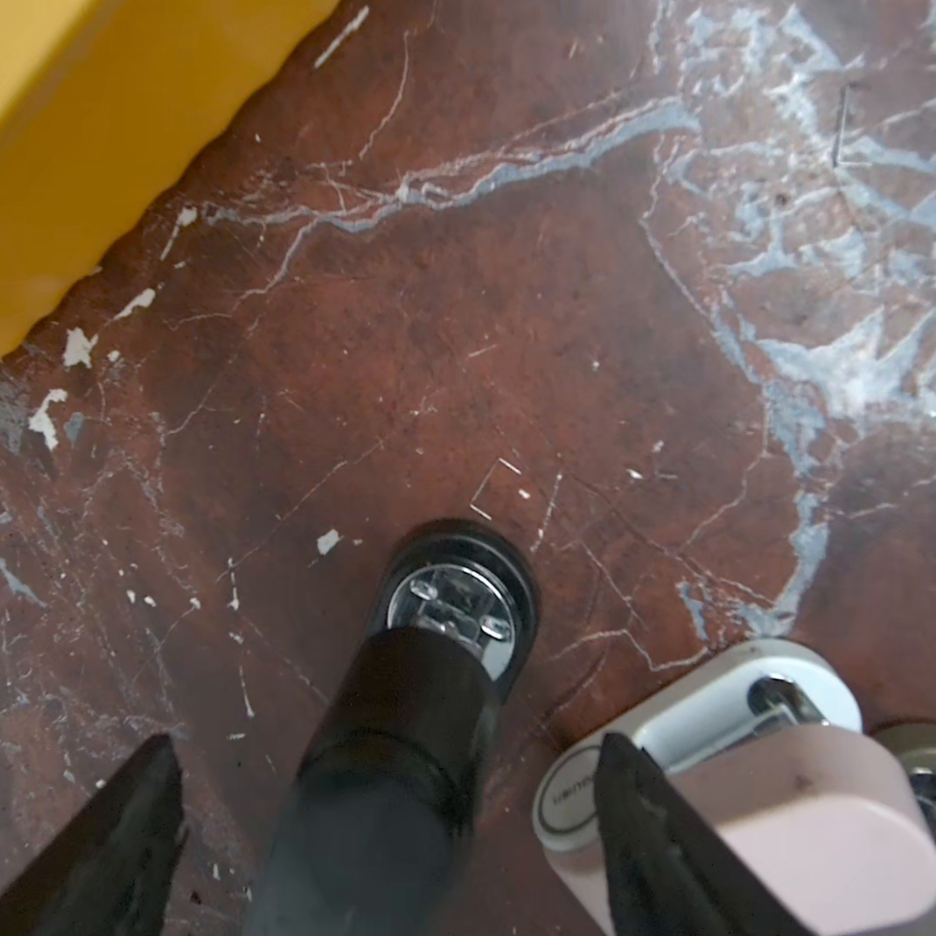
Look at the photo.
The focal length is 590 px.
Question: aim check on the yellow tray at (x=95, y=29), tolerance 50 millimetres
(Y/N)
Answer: N

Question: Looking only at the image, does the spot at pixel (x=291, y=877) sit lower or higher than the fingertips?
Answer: lower

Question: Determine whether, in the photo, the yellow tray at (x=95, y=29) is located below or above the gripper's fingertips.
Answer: above

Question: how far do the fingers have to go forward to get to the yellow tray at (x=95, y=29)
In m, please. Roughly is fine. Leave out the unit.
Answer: 0.03

